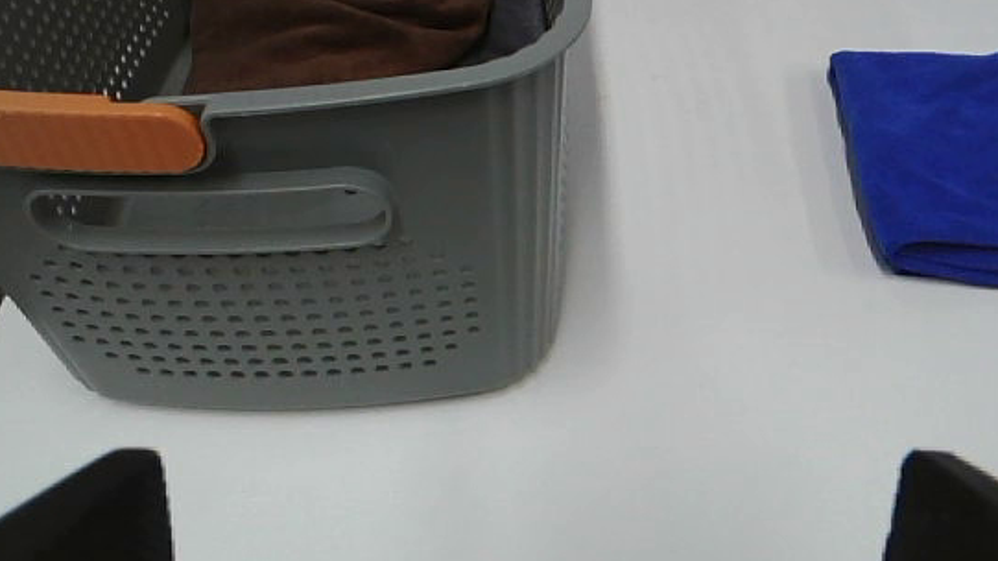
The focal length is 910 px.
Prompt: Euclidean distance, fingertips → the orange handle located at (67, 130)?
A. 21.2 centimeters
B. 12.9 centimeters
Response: A

